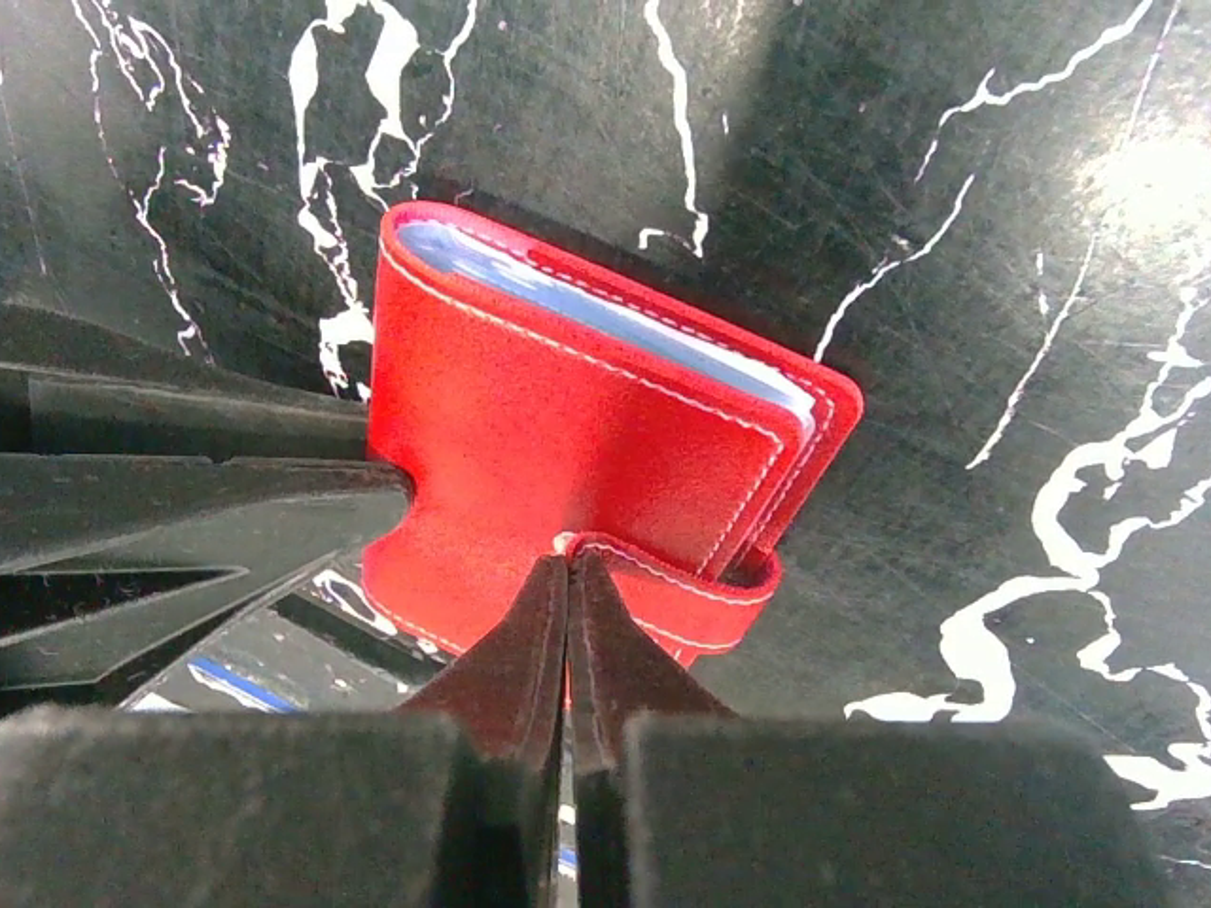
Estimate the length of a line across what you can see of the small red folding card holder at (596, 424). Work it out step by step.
Actual size: about 8.0 cm
Opposite edges: (374, 392), (781, 571)
Apparent size = sqrt((781 - 374)^2 + (571 - 392)^2) = 445 px
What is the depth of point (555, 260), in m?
0.13
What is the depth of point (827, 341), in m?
0.12
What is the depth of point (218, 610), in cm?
15.7
